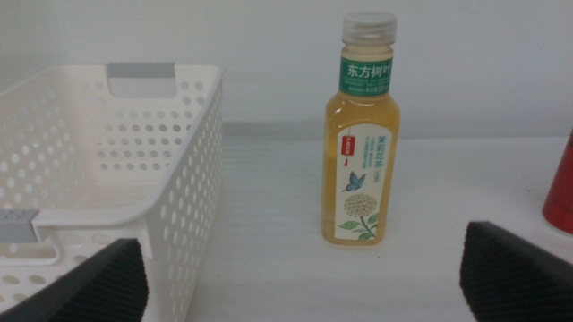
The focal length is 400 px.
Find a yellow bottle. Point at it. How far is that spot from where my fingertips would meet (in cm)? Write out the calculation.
Where the fingertips would meet: pixel (303, 260), depth ≈ 11.9 cm
Yellow bottle: pixel (360, 134), depth ≈ 31.6 cm
Ahead = object depth - fingertip depth = 31.6 - 11.9 = 19.7 cm
Right of the fingertips ≈ 5.0 cm
Down from the fingertips ≈ -5.1 cm
Total distance = √(ahead² + right² + down²) = √(19.7² + 5.0² + (-5.1)²) = 21.0 cm
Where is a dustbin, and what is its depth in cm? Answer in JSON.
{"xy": [117, 187], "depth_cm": 47.1}
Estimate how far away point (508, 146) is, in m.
0.582
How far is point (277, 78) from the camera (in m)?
0.581
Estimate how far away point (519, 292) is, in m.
0.092
